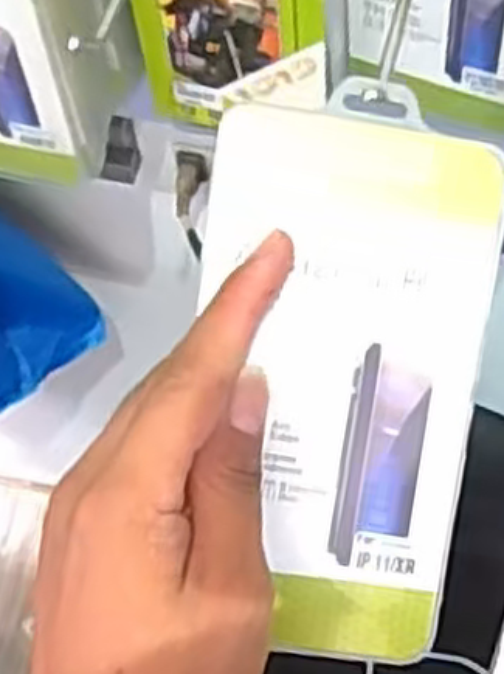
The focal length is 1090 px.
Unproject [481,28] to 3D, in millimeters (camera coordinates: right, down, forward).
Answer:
(103, -137, 496)

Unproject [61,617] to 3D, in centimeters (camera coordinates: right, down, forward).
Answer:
(-5.5, 8.1, 31.4)

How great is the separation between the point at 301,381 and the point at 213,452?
0.128 ft

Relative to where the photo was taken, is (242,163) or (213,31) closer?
(242,163)

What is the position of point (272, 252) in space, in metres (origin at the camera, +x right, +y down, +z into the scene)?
(0.006, -0.024, 0.322)

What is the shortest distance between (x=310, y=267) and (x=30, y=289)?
0.537 meters

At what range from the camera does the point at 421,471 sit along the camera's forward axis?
340 mm

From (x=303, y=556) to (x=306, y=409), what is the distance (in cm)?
4.7

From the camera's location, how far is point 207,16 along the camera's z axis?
1.643 ft

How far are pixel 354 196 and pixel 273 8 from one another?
0.585ft

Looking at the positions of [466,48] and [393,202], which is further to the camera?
[466,48]

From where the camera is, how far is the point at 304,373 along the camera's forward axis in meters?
0.339

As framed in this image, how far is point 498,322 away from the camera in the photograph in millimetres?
959

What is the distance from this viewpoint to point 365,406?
0.339 m

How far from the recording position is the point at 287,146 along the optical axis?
33.3 cm

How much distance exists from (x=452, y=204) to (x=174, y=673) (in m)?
0.161

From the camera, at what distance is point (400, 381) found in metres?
0.338

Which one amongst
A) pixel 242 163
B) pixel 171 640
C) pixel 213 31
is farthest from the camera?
pixel 213 31

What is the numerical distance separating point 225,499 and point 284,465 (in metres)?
0.031

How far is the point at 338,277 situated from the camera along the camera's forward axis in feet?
1.108

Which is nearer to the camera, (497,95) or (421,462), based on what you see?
(421,462)

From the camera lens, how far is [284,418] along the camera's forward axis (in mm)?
339

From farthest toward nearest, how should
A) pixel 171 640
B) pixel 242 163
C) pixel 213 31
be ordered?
pixel 213 31
pixel 242 163
pixel 171 640
